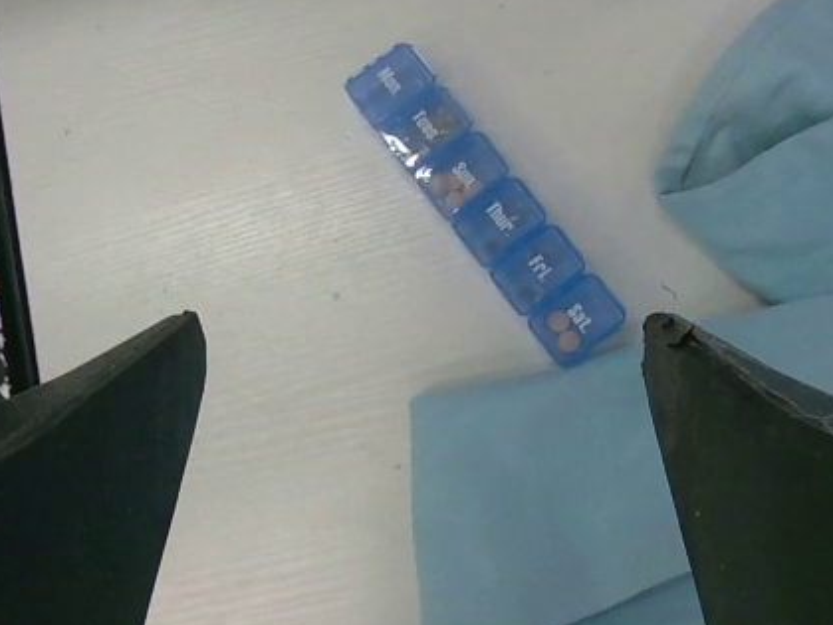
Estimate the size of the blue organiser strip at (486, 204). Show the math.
Real size ~ 16.9 cm
Opposite edges: (374, 60), (598, 346)
Apparent size = sqrt((598 - 374)**2 + (346 - 60)**2) = 363 px
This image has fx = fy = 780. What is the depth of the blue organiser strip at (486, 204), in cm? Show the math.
Distance from the camera = focal length * real size / apparent size = 780 * 16.9 / 363 = 36.3 cm
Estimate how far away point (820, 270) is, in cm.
33.6
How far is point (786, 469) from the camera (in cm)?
9.2
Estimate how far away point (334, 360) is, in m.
0.368
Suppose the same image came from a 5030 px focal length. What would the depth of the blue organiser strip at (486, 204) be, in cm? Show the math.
Distance from the camera = focal length * real size / apparent size = 5030 * 16.9 / 363 = 234.2 cm
